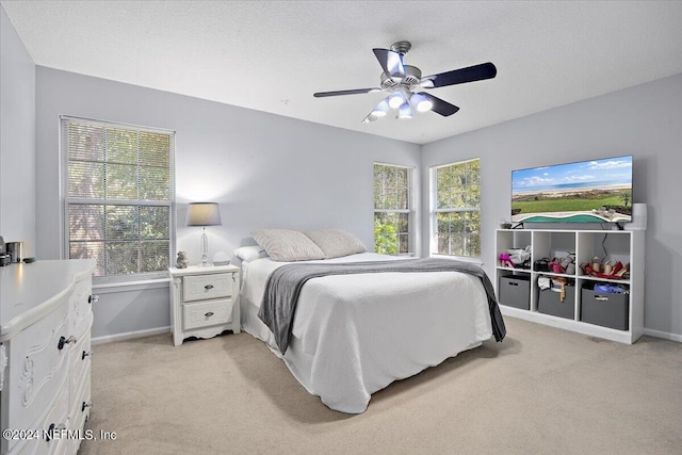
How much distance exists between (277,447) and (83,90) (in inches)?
132

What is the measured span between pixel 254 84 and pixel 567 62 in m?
2.76

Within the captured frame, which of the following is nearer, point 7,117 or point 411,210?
point 7,117

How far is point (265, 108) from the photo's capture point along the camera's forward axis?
3758 mm

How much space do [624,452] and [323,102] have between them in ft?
11.6

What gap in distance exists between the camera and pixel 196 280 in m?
3.02

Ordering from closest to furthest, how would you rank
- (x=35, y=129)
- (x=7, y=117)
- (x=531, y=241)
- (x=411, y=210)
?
(x=7, y=117) → (x=35, y=129) → (x=531, y=241) → (x=411, y=210)

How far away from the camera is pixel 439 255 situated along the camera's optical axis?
207 inches

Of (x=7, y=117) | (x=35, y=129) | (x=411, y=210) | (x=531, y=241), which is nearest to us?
(x=7, y=117)

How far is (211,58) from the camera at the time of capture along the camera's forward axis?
2619 mm

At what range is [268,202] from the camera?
393 cm

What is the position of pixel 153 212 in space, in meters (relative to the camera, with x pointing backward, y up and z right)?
(-3.30, 0.15, -1.91)

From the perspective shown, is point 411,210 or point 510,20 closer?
point 510,20

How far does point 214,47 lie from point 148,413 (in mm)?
2525

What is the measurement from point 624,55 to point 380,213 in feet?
10.5

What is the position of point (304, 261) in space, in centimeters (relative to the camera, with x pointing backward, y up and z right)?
(-337, -36, -38)

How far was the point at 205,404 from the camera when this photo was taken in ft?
6.49

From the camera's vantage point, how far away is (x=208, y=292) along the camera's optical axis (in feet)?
10.1

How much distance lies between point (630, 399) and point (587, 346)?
3.07 ft

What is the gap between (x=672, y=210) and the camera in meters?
3.01

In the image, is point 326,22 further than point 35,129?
No

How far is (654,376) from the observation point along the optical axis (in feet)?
7.56

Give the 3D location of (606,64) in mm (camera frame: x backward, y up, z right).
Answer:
(-2752, 1387, 2262)
